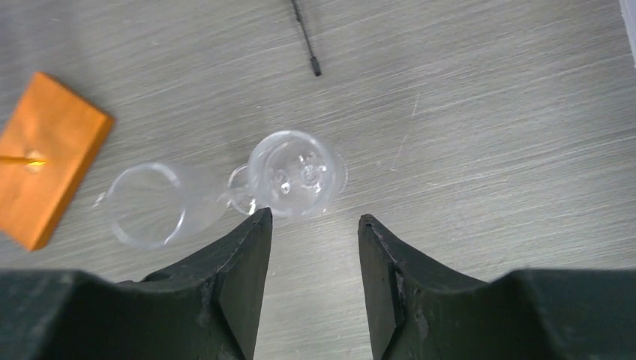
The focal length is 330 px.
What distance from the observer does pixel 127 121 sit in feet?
1.418

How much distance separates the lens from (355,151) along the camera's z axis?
15.52 inches

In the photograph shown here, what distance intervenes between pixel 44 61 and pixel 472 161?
0.584 metres

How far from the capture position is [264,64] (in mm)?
407

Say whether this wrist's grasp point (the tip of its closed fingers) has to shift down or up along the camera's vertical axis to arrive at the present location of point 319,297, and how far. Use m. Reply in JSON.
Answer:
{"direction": "down", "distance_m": 0.127}

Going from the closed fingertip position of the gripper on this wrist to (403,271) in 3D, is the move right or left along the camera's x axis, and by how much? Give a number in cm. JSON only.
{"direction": "right", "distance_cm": 2.4}

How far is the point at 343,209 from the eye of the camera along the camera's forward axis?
0.397 metres

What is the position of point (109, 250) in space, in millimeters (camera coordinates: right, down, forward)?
(-287, 95, 437)

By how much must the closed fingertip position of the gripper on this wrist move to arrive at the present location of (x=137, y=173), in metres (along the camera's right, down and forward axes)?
(-0.114, -0.022, 0.058)

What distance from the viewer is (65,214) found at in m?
0.445

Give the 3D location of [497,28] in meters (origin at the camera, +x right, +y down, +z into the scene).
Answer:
(0.206, -0.176, 0.372)

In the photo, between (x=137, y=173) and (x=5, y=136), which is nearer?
(x=137, y=173)

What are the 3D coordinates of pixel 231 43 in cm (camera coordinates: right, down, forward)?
(-11.3, -17.6, 41.3)

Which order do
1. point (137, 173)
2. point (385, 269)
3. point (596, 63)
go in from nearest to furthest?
point (385, 269) < point (137, 173) < point (596, 63)

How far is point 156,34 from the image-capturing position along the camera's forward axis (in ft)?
1.398

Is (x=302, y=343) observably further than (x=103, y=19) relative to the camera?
No

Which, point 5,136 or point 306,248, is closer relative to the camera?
point 306,248

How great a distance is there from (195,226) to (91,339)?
0.658 feet

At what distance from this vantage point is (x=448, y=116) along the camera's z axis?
380mm

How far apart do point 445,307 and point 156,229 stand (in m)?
0.211

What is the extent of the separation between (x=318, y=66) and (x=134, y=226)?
27.5 centimetres

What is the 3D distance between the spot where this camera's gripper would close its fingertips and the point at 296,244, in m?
0.264

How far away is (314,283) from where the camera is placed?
0.402 m

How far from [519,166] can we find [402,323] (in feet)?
1.210

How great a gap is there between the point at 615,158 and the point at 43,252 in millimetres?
735

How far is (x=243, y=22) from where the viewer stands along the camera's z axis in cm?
41.0

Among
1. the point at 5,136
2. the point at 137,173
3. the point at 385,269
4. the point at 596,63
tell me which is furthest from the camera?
the point at 5,136
